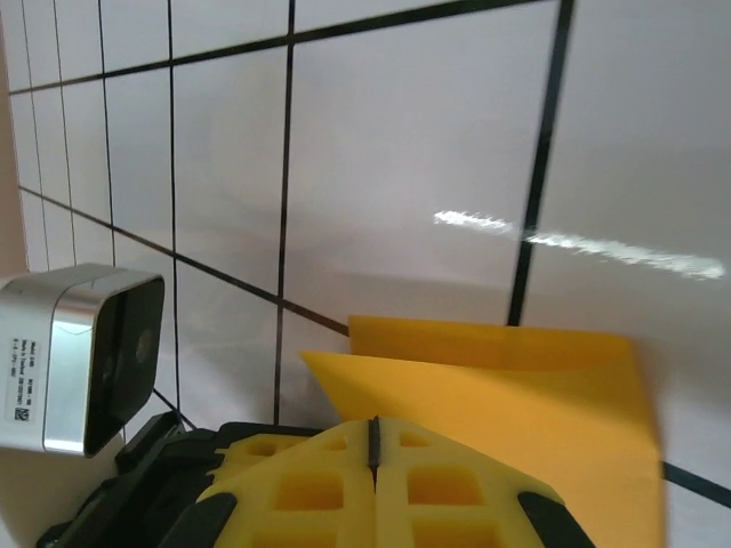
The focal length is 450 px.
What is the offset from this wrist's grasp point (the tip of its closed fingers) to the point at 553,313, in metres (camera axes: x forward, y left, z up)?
(0.017, -0.044, 0.026)

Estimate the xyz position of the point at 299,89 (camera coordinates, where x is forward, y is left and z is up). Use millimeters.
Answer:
(163, 24, 68)

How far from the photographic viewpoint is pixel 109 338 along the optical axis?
0.11m

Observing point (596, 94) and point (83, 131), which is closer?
point (596, 94)

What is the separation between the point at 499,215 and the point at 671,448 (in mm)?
64

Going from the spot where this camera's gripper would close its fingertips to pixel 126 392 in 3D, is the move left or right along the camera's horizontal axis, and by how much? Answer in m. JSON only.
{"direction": "left", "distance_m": 0.069}

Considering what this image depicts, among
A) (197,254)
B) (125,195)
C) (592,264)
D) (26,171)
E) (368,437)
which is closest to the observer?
(368,437)

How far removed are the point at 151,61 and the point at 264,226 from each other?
133 mm

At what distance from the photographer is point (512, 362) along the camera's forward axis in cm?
11.9

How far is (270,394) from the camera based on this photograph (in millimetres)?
203

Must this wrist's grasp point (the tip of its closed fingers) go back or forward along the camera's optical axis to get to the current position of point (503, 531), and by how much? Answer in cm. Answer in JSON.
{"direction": "back", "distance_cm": 3.7}

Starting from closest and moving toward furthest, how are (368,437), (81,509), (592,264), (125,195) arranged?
1. (368,437)
2. (592,264)
3. (81,509)
4. (125,195)

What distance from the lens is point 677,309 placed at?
0.09 metres

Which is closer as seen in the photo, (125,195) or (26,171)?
(125,195)

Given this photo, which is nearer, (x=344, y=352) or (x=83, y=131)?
(x=344, y=352)

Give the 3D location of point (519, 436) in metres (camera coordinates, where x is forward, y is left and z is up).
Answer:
(0.119, -0.041, -0.042)

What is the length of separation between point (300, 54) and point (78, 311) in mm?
113

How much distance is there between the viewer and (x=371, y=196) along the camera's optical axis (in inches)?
5.72

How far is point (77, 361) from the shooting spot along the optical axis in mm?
104

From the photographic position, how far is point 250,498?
63mm

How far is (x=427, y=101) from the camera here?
126mm

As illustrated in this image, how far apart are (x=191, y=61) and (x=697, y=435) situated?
23.7 centimetres

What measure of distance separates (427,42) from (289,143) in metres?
0.07

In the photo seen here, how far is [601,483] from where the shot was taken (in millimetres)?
107

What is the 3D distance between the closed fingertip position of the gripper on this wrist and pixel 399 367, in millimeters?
46

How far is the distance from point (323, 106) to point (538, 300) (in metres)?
0.10

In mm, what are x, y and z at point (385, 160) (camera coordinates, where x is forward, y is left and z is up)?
(140, -6, 37)
